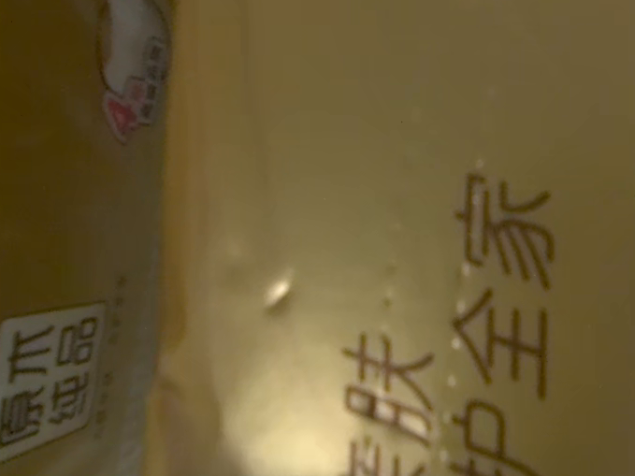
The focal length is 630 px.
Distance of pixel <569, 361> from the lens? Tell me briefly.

62 millimetres from the camera.

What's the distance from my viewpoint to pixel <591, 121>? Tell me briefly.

61 millimetres.

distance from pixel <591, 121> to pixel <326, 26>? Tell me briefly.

Around 31 millimetres.

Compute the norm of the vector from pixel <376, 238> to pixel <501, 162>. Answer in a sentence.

The distance is about 16 millimetres.

